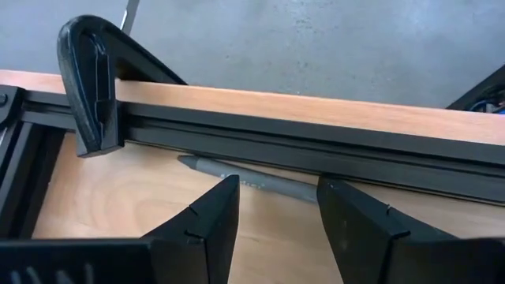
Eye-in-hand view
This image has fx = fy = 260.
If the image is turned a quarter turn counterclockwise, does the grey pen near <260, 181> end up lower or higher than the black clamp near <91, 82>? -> higher
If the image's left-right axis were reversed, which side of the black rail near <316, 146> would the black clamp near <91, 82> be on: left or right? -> right
